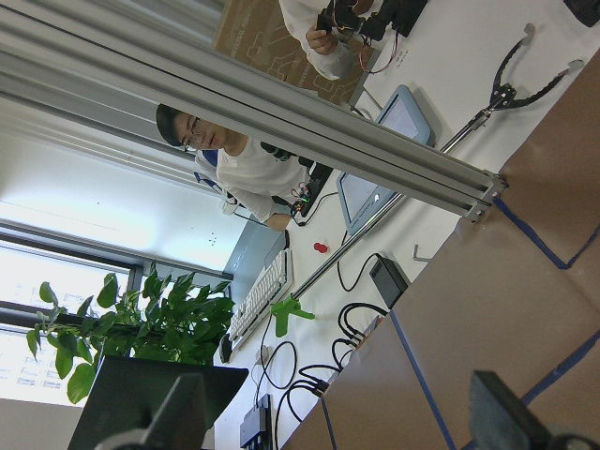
1. In this picture, how far from the camera is the point at (466, 137)? Answer in centimetres. Return JSON.
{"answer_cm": 72.8}
2. the point at (441, 322) further from lens than the point at (370, 78)
Return JSON.
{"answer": false}
3. How far does the point at (357, 366) lie from the point of view of this shot? Answer in centimetres. Return JSON.
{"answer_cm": 74.2}
